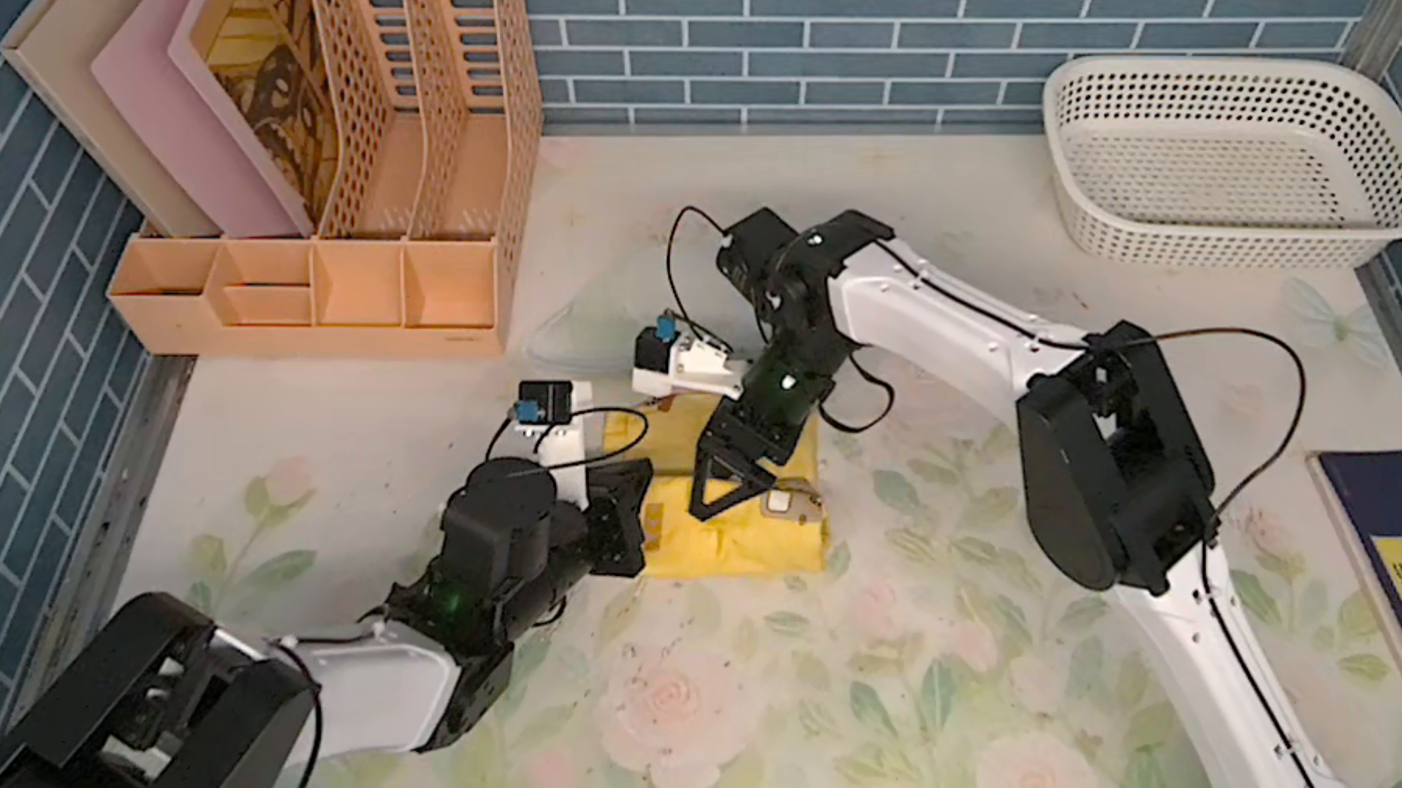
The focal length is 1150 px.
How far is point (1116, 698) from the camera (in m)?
0.862
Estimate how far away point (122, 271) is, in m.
0.998
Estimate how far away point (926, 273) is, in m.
0.727
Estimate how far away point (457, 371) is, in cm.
103.1
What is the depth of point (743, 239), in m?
0.870
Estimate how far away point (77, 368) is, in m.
0.983
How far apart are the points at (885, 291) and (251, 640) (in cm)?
40.7
